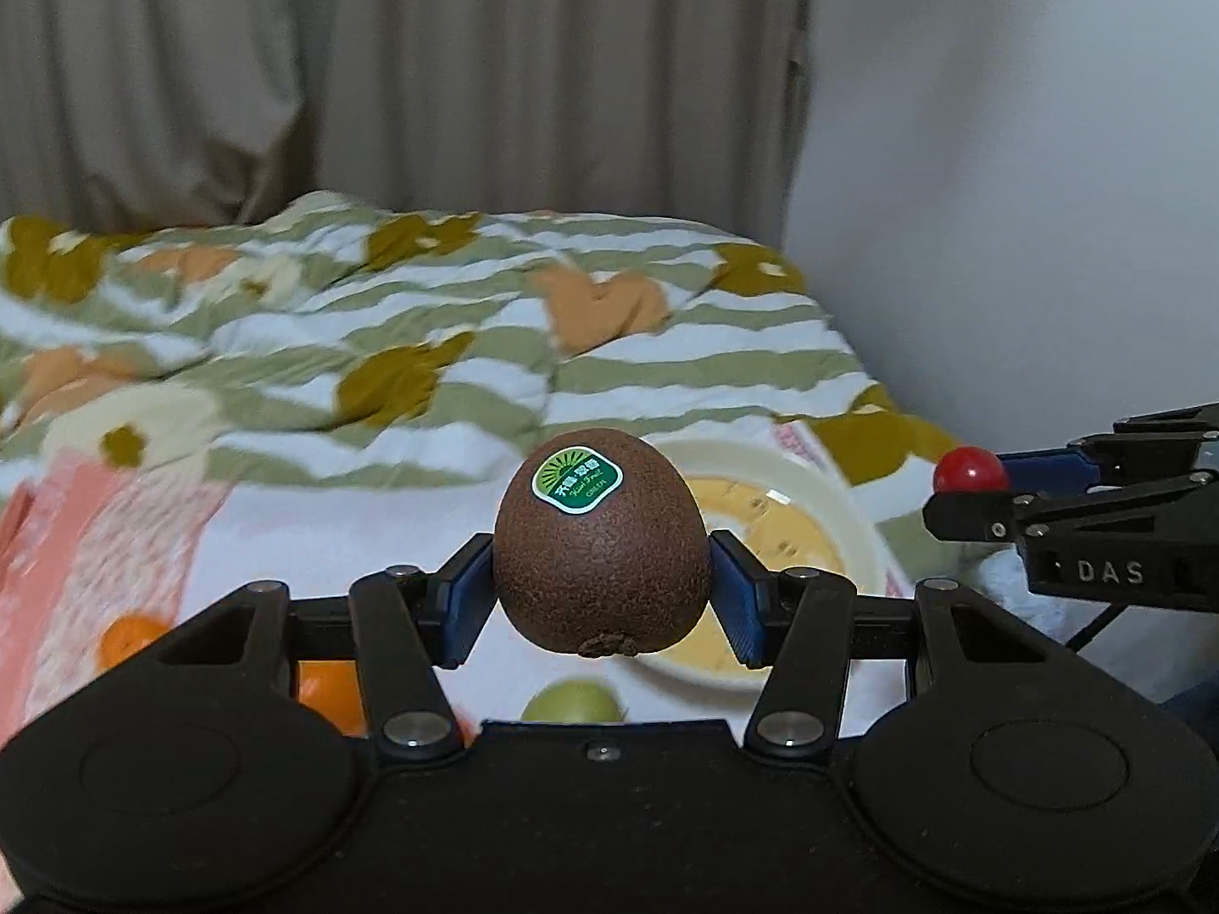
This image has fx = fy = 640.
Query: How wide does the hand have to open to take the brown kiwi?
Result: 0.047 m.
Query: Estimate how far from the lens the brown kiwi is.
Result: 0.127 m.
